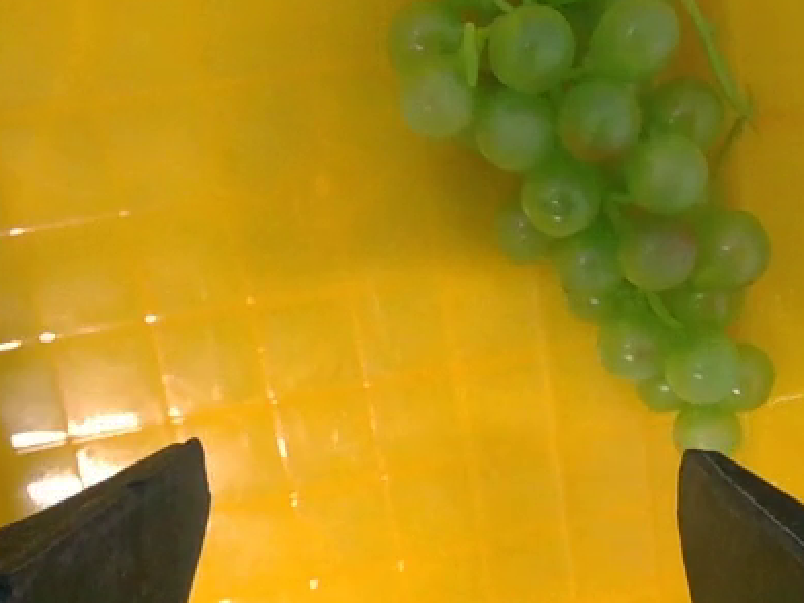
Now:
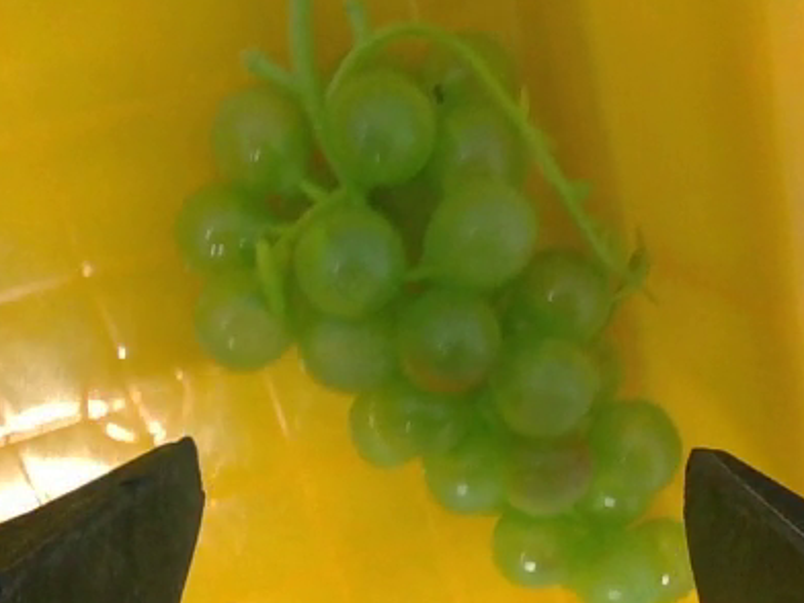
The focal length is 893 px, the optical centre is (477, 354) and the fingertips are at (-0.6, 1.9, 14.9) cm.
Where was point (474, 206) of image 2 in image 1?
[634, 11]
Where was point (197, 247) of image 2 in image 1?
[404, 45]
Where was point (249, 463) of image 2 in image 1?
[403, 257]
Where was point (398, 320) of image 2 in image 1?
[560, 104]
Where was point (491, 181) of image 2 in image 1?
out of view
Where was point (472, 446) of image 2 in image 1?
[599, 228]
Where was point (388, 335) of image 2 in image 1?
[550, 117]
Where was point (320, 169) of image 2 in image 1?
out of view
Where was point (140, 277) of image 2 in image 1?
[349, 79]
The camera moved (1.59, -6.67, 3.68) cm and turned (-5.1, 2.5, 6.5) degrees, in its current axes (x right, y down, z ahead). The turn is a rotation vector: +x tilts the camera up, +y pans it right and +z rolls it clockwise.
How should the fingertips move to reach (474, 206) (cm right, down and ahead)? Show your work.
Match in image 1: (634, 11)
Lens distortion: small
Corrected for the turn = (634, 11) rotated by (5.1, -2.5, -6.5) degrees = (554, -95)
Disparity in y = -95 − 206 = -301 px
Pixels from centre = -95 − 354 = -449 px
Depth = (focal length × move down − pixels from centre × move ahead) / disparity = (893 × (-6.67) − (-449) × 3.68) / (-301) = (-5956.31 − (-1652.32)) / (-301) = -4303.99 / (-301) = 14.3 cm
Right of the camera = (x − centre x) × depth / focal length = (474 − 477) × 14.3 / 893 = 0.0 cm
Down from the camera = (y − centre y) × depth / focal length = (206 − 354) × 14.3 / 893 = -2.4 cm
Offset = (right, down, depth) − fingertips = (0.0, -2.4, 14.3) − (-0.6, 1.9, 14.9) = (0.6, -4.3, -0.6) cm
Between the fingers? no
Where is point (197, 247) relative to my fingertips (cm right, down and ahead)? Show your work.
Match in image 1: (404, 45)
Lens distortion: small
Corrected for the turn = (404, 45) rotated by (5.1, -2.5, -6.5) degrees = (321, -36)
Disparity in y = -36 − 247 = -283 px
Pixels from centre = -36 − 354 = -390 px
Depth = (focal length × move down − pixels from centre × move ahead) / disparity = (893 × (-6.67) − (-390) × 3.68) / (-283) = (-5956.31 − (-1435.2)) / (-283) = -4521.11 / (-283) = 16.0 cm
Right of the camera = (x − centre x) × depth / focal length = (197 − 477) × 16.0 / 893 = -5.0 cm
Down from the camera = (y − centre y) × depth / focal length = (247 − 354) × 16.0 / 893 = -1.9 cm
Offset = (right, down, depth) − fingertips = (-5.0, -1.9, 16.0) − (-0.6, 1.9, 14.9) = (-4.4, -3.8, 1.1) cm
Between the fingers? no
